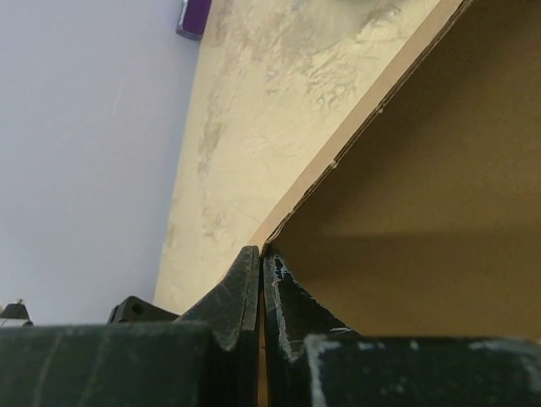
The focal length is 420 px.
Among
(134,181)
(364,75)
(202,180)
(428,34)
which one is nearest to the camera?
(428,34)

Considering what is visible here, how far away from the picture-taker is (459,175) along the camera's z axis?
13.9 cm

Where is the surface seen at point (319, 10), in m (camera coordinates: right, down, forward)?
(0.047, -0.185, 0.396)

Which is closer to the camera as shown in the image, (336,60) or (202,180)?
(336,60)

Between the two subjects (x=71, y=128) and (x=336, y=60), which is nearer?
(x=336, y=60)

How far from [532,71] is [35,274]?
0.717 meters

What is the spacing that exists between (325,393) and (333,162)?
91 millimetres

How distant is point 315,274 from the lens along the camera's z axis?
15.5 centimetres

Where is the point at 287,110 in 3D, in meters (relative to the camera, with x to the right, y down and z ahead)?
(0.017, -0.092, 0.413)

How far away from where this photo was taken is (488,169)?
138 millimetres

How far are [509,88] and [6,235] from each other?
2.324 ft

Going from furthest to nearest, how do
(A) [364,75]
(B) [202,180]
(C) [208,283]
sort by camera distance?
1. (B) [202,180]
2. (C) [208,283]
3. (A) [364,75]

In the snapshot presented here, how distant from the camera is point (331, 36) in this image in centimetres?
36.8

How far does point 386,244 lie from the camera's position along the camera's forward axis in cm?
15.2

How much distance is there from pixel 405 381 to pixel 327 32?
38.5cm

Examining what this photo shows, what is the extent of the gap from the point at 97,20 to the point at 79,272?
1.396ft

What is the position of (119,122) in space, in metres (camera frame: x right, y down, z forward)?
(-0.262, -0.139, 0.713)

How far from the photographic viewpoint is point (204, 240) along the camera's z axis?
0.545m

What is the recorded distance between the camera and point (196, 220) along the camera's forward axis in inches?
23.00

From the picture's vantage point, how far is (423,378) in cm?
3.1

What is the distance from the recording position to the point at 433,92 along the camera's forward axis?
0.121m

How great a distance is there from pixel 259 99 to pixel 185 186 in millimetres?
240

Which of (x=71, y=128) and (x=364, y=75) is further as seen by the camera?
(x=71, y=128)
